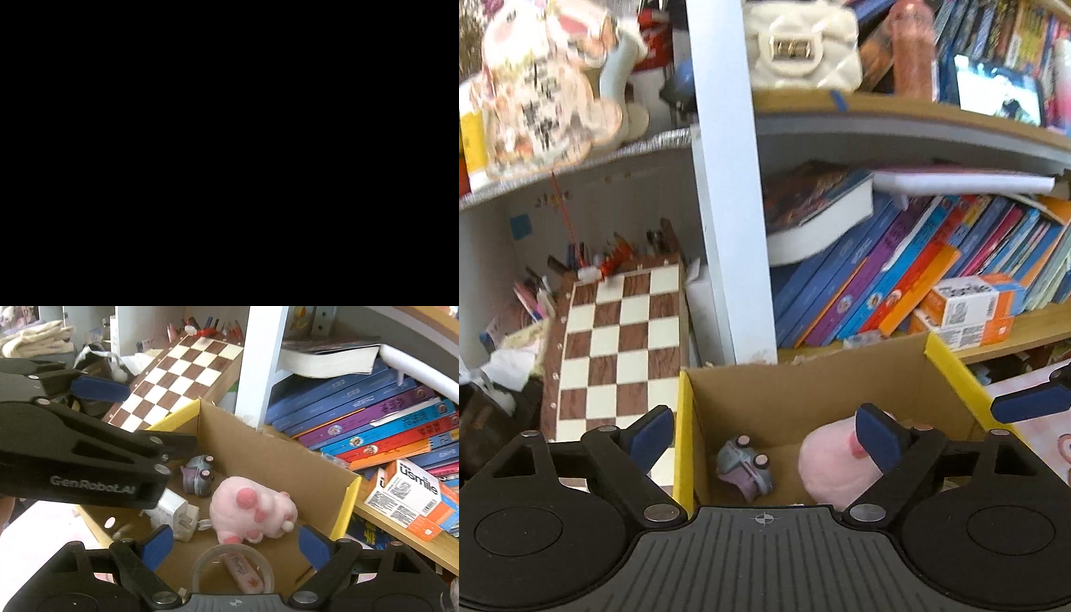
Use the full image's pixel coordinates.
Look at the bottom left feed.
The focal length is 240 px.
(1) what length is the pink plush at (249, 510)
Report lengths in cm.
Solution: 10.7
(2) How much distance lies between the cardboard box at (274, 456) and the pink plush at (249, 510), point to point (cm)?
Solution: 8.2
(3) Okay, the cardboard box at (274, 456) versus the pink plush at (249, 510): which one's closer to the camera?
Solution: pink plush
